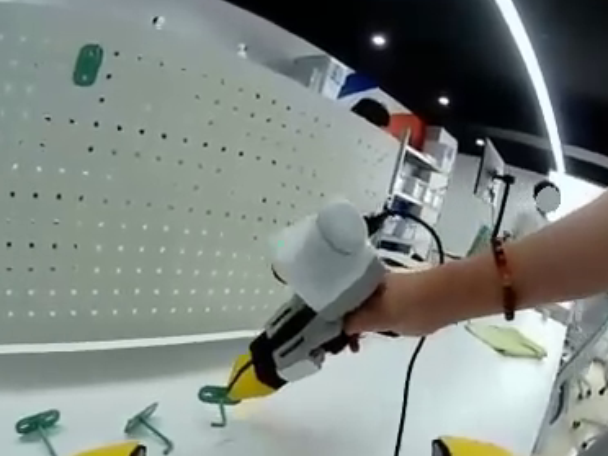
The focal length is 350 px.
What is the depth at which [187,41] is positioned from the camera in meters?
0.329

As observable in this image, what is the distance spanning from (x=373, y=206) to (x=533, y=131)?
4.882m

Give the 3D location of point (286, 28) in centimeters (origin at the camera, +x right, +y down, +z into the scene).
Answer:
(-13.9, -204.4, 309.8)

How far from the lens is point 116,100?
0.299 metres

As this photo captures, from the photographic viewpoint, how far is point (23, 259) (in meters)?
0.266

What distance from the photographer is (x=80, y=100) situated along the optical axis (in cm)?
27.4

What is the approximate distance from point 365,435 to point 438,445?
0.280 m

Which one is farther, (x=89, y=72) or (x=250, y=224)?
(x=250, y=224)

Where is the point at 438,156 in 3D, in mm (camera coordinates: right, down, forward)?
(1988, -1115, 4800)

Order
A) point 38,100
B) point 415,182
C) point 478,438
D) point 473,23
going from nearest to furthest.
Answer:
point 38,100 < point 478,438 < point 473,23 < point 415,182

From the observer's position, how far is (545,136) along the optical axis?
398.7 cm

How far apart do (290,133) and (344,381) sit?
345mm

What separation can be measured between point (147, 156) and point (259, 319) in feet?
0.959

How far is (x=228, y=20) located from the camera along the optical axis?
2689 mm

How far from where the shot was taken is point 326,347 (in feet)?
0.871

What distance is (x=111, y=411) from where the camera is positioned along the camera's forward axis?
25.1cm

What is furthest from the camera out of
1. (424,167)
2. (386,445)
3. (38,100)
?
(424,167)

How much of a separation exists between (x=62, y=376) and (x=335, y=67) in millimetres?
3208

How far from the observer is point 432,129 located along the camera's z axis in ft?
16.219

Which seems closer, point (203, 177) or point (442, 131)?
point (203, 177)

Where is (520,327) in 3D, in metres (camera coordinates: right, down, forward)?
(0.809, 0.331, 1.059)

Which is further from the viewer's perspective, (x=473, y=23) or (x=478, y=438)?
(x=473, y=23)

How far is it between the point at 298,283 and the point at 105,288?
23.7 cm
